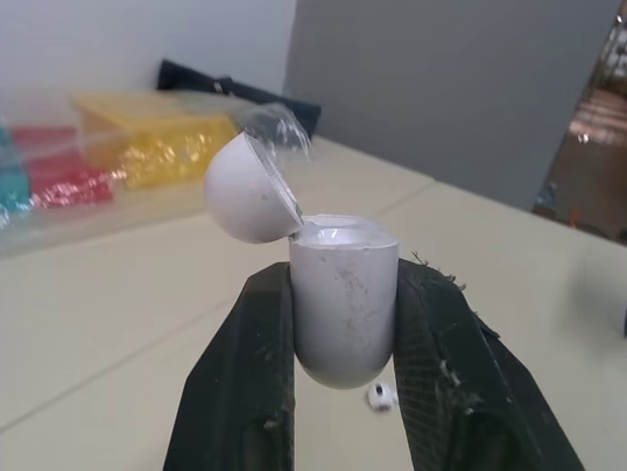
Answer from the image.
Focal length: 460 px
Tell me the depth offset from the open-lidded earbud case at <342, 311> to the spot at pixel <50, 145>.
=> 35.9cm, approximately.
Quick check: how far is the spot at pixel <194, 121> from the open-lidded earbud case at <342, 311>?
=> My estimate is 43.9cm.
Okay, the spot at pixel <140, 332> versus the spot at pixel <259, 371>: which one's closer to the camera?
=> The spot at pixel <259, 371> is closest.
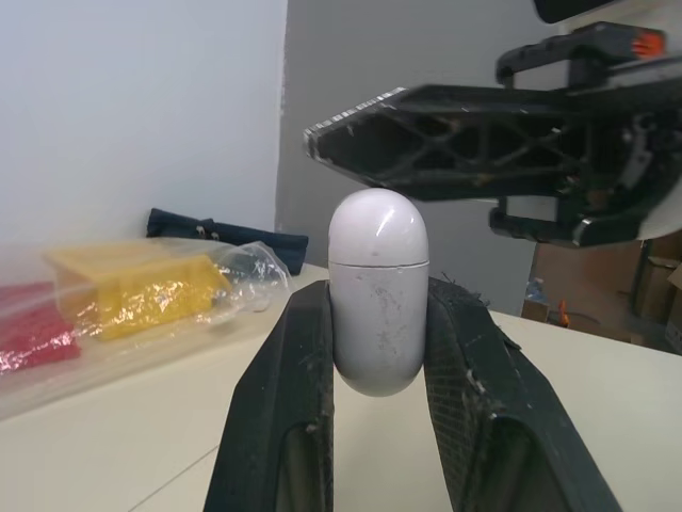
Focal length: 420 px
Tell me the depth offset from the white earbud case at <377, 280> to the spot at pixel <439, 146>.
=> 2.1cm, approximately.
Quick check: how far is the white earbud case at <377, 280> from the spot at pixel <375, 385>?
=> My estimate is 2.3cm.
Okay, the spot at pixel <132, 293> versus the spot at pixel <208, 318>: which one's closer to the camera?
=> The spot at pixel <132, 293> is closest.
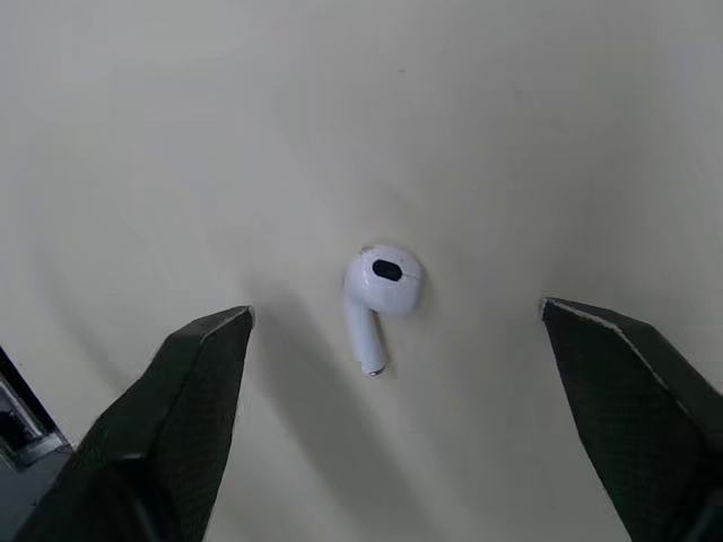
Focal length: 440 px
Quick check: how far is the white earbud at <380, 296> from the spot at pixel <487, 259>?
=> My estimate is 2.5cm.
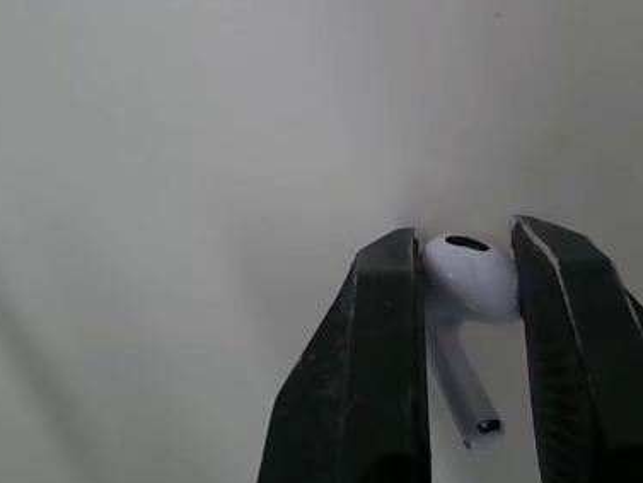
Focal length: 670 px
Quick check: how far is the earbud at <471, 282> from the spot at pixel <173, 210>?
=> My estimate is 5.8cm.
